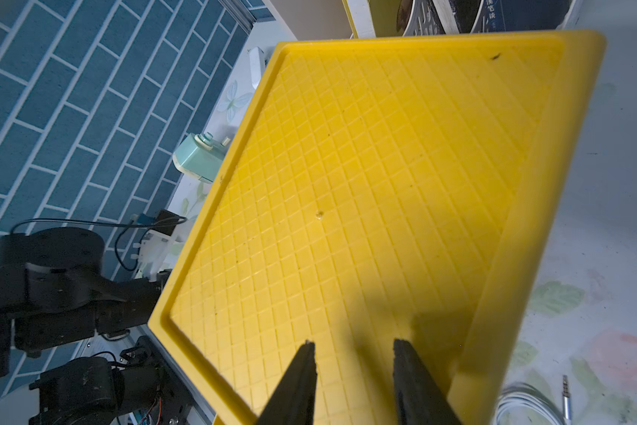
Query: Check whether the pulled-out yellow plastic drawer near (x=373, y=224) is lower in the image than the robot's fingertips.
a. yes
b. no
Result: b
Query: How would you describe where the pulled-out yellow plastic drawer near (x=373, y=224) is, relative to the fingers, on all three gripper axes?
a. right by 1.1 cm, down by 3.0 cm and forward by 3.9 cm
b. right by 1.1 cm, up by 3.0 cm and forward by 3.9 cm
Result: b
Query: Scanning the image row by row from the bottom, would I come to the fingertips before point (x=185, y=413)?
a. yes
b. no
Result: b
